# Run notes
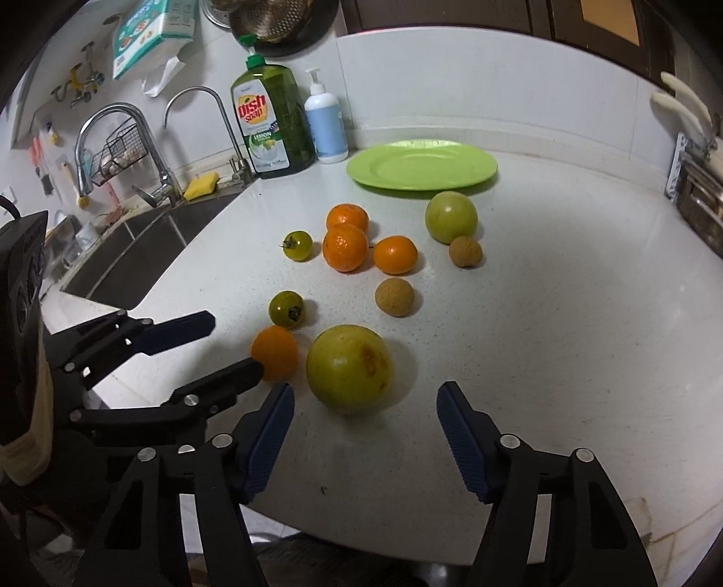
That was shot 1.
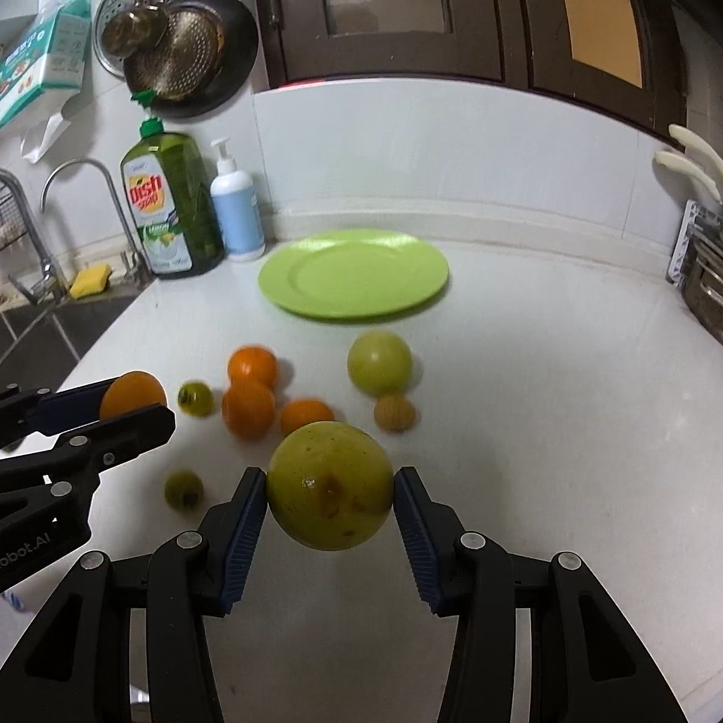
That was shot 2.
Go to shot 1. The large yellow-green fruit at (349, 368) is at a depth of 131mm.
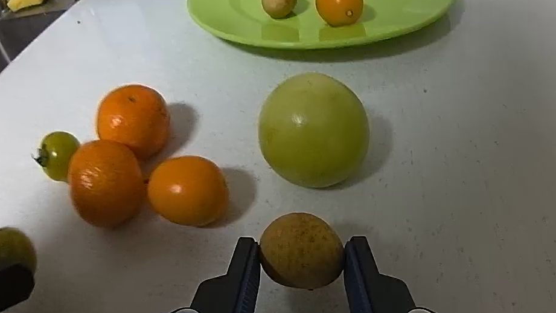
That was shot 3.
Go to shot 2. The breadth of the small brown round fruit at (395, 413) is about 30mm.
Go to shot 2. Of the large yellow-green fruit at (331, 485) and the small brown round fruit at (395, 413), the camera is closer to the large yellow-green fruit.
